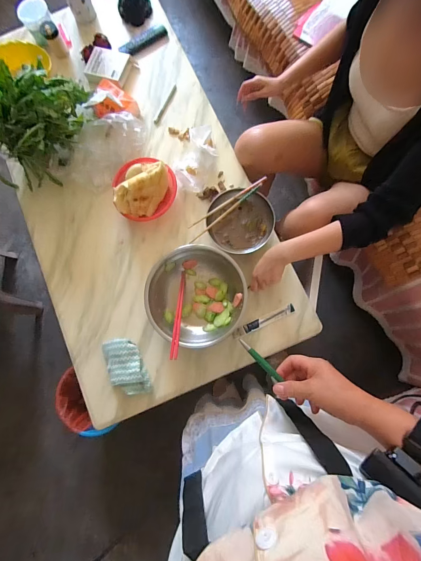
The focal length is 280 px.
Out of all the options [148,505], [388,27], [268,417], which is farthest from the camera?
[148,505]

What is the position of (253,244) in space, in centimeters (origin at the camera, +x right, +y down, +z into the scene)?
(11.1, -9.4, 73.8)

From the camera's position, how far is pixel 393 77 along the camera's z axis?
57.7 centimetres

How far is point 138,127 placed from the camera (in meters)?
0.765

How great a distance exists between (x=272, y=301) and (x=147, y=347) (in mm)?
347

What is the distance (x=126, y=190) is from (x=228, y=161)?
1.001 ft

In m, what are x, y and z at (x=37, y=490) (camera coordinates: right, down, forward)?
(-0.731, 0.890, 1.202)

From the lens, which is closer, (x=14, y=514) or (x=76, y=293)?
(x=76, y=293)

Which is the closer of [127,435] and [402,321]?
[402,321]

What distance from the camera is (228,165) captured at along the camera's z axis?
0.822 metres

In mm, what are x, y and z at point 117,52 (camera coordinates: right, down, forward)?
(-293, -719, 896)

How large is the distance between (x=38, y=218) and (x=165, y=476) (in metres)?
1.087

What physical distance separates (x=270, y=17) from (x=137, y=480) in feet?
6.132

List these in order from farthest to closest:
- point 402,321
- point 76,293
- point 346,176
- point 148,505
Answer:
point 148,505
point 402,321
point 346,176
point 76,293

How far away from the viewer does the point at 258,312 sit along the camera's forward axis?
0.747 m

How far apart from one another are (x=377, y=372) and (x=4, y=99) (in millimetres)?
1508

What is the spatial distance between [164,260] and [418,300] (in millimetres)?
815

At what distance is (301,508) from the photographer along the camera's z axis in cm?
22.2

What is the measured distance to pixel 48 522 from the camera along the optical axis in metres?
1.177

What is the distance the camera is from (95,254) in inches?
31.06

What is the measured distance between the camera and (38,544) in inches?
45.52

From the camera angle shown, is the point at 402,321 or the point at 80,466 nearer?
the point at 402,321

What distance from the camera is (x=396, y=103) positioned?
23.32 inches
